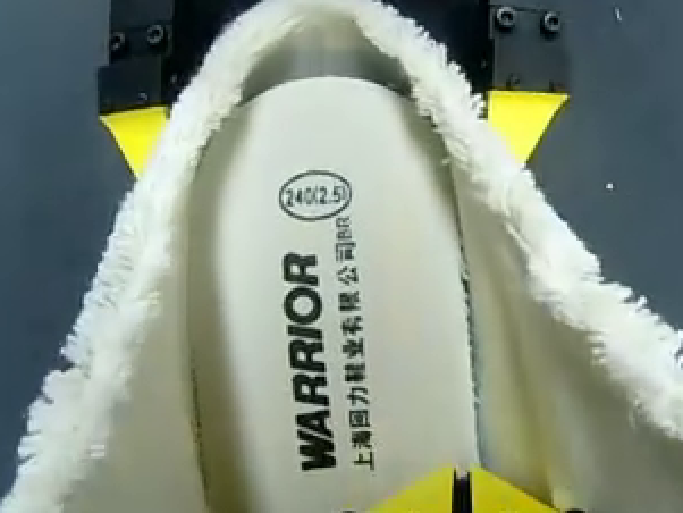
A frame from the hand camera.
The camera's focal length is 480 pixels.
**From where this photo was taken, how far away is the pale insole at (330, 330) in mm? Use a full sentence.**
Along the camera's viewing axis, the pale insole at (330, 330) is 108 millimetres out.

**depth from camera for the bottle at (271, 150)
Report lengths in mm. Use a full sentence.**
I can't answer that: there isn't a bottle in the photo.

